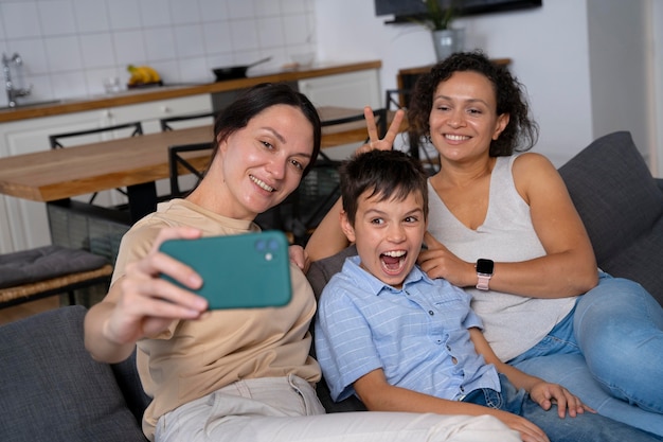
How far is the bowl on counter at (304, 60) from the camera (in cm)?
597.7
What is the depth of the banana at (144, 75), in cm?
540.6
